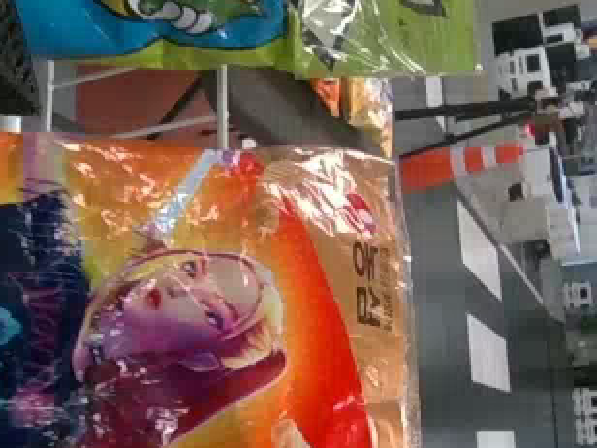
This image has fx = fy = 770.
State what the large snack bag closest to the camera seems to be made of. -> It seems to be made of shiny, crinkled plastic film.
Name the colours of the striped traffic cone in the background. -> The traffic cone is orange and white.
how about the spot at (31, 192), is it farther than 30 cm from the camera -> No
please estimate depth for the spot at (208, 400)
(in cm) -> 19.1 cm
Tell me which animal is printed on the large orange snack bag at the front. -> The large orange bag shows a person's face with light-coloured hair, not an animal.
